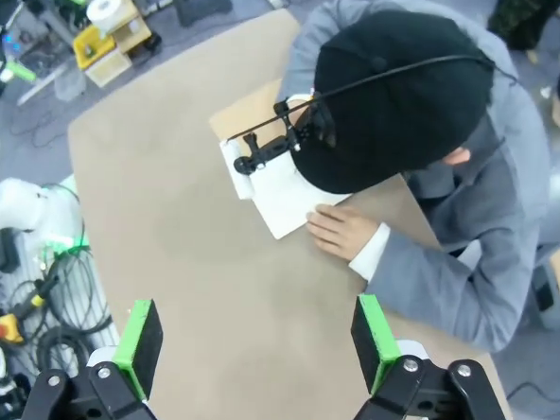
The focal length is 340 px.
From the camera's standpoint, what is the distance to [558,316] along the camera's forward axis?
2.822 ft

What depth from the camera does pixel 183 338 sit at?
554 mm

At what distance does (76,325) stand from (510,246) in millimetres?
933

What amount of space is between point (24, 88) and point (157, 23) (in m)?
1.222

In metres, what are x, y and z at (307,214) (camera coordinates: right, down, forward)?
(0.047, 0.007, 0.575)

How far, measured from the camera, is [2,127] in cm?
195.7

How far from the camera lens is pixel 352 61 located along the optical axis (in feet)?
0.927

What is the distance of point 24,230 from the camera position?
64.0cm

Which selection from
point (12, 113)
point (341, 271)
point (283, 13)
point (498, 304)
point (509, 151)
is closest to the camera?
point (509, 151)

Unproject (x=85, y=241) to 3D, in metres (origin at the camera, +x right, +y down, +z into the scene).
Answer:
(-0.492, 0.076, 0.772)

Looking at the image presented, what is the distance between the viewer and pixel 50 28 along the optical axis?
2.098 meters

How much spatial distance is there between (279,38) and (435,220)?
50.1 cm

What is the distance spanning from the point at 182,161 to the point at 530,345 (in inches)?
63.40

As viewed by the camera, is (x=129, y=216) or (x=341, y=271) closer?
(x=341, y=271)

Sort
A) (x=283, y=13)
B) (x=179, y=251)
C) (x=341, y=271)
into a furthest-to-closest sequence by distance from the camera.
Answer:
(x=283, y=13) → (x=179, y=251) → (x=341, y=271)

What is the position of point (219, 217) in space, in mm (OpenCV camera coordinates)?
(-106, 12, 601)

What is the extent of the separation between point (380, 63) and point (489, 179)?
271mm

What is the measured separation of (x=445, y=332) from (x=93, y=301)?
30.62 inches

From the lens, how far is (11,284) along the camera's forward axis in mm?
793

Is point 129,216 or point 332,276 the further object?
point 129,216

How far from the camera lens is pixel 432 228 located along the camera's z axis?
60.1cm

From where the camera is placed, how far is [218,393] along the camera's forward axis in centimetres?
52.2
